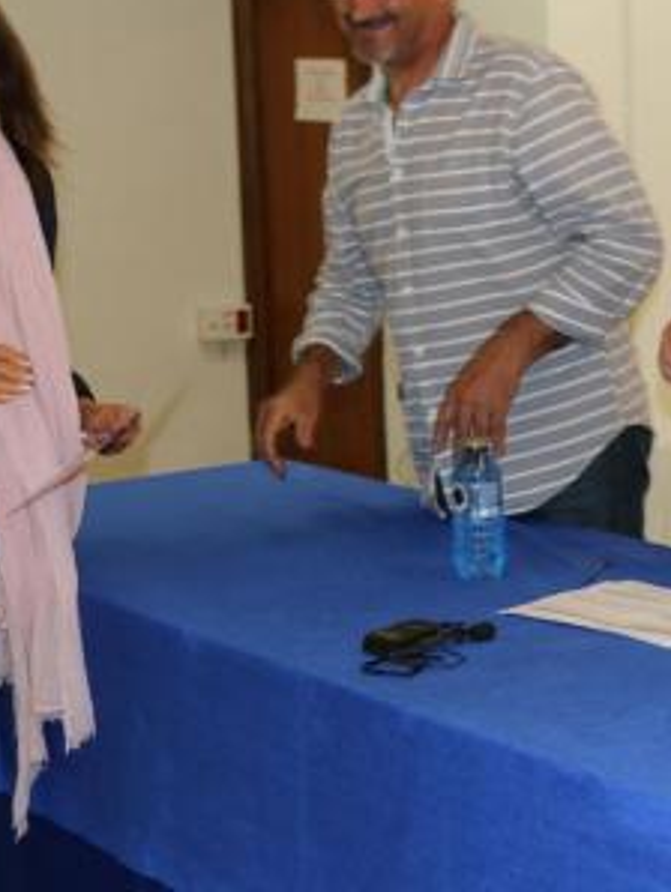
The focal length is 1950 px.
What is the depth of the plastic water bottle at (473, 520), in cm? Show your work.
Endpoints: (470, 444), (483, 579)
Real size ≈ 16.7 cm
Size in the image = √((483 - 470)² + (579 - 444)²) = 136 px
Distance = focal length × real size / size in the image = 1950 × 16.7 / 136 = 239.4 cm
